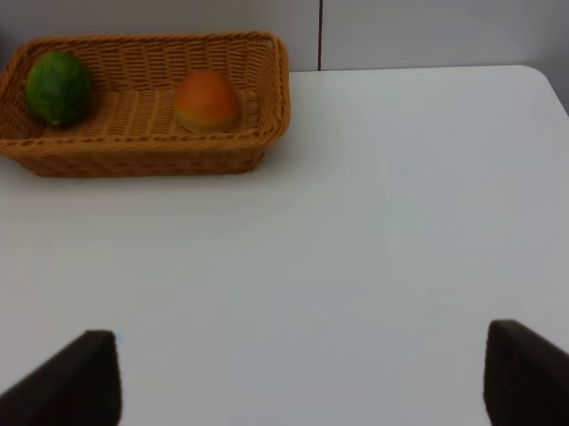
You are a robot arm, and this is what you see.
Compared with the fingertips, the tan basket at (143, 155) sits off to the side by 13.4 centimeters to the left.
Along where the gripper points, the separation between its tips and the tan basket is 38.8 centimeters.
